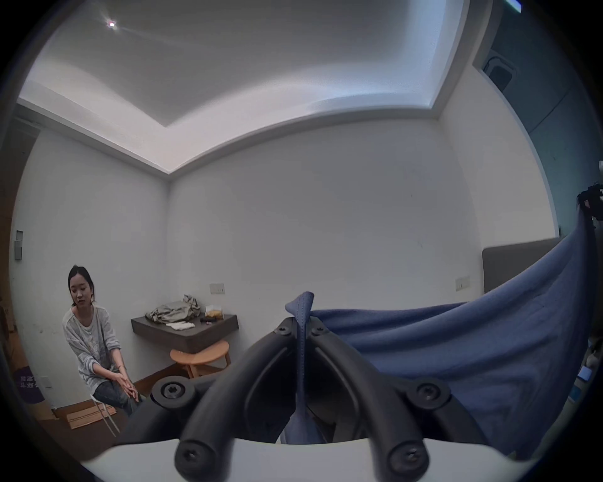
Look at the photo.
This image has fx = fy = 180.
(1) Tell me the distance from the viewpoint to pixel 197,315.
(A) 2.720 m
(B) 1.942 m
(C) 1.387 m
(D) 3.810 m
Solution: C
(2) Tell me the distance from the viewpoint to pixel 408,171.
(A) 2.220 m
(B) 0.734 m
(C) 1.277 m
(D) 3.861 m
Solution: C
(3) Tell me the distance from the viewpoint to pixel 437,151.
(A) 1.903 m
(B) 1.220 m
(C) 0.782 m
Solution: B
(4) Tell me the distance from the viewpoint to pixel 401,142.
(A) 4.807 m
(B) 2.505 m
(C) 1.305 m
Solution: C
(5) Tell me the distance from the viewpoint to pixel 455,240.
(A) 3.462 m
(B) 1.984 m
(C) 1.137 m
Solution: C
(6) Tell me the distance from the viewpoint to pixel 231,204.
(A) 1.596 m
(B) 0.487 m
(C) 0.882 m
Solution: A
